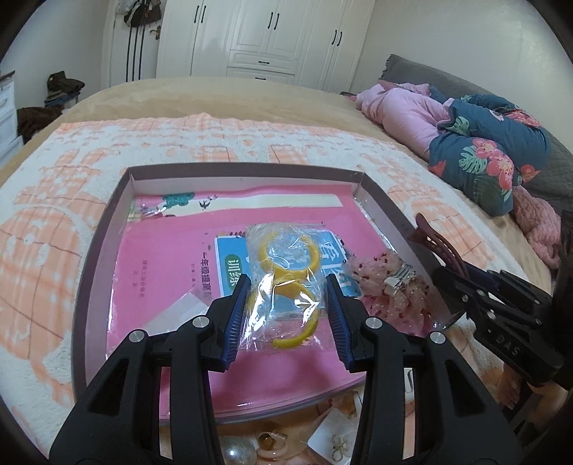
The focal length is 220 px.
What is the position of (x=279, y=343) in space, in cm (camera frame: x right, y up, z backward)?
(-0.3, -5.4, -9.3)

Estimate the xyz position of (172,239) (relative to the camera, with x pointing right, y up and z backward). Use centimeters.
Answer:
(-10.3, -1.0, -18.0)

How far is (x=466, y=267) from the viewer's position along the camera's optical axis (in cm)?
14.4

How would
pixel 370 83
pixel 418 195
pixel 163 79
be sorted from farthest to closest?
pixel 370 83
pixel 163 79
pixel 418 195

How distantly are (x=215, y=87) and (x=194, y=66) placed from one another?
154.7 centimetres

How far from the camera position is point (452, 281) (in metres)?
0.14

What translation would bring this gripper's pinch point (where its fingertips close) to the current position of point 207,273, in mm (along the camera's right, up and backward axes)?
(-62, -1, -35)

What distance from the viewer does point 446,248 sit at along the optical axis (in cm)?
15.3

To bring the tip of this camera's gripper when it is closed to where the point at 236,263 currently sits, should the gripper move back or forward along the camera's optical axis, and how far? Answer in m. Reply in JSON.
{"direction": "forward", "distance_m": 0.047}

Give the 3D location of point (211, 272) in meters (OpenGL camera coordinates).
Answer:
(-0.059, -0.035, -0.166)

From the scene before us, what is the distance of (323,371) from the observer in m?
0.13

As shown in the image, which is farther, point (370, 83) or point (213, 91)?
point (370, 83)

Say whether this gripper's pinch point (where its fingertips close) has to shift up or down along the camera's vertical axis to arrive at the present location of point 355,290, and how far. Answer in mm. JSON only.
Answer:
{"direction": "down", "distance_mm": 21}

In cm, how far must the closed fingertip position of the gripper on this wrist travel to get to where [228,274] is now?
5.9

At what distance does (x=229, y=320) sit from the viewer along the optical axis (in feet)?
0.25

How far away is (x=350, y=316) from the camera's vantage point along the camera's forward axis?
0.266 ft

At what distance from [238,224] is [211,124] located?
28.3cm

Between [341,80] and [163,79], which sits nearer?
[163,79]

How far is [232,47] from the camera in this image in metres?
1.71

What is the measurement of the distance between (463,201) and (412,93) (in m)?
0.54

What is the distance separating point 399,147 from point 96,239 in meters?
0.82

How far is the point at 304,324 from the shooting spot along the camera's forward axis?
0.10 meters

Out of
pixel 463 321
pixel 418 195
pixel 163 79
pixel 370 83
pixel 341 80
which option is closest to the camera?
pixel 463 321

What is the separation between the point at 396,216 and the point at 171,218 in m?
0.25

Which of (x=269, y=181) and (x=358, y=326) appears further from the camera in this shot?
(x=269, y=181)

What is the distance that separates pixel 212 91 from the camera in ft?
2.36

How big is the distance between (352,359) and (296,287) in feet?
0.16
